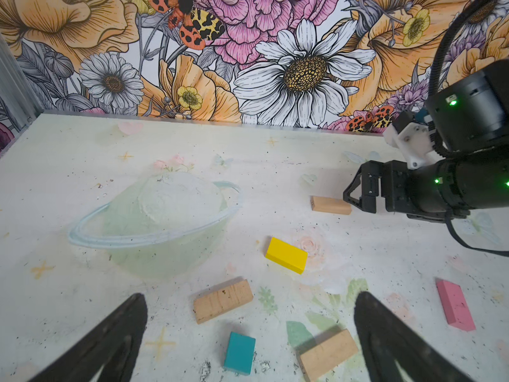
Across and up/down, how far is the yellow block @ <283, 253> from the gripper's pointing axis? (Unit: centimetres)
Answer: right: 5.3 cm, down: 15.3 cm
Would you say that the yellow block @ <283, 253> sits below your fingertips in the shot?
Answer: no
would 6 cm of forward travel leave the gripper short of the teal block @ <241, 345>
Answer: yes
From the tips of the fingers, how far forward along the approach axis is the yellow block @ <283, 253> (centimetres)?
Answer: approximately 19.1 cm
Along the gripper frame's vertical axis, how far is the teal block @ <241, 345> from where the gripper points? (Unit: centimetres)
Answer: down: 16.9 cm
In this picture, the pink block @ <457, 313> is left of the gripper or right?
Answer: right
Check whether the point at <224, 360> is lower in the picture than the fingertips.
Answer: yes
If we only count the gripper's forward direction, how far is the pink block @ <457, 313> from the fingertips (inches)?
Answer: approximately 5.4 in
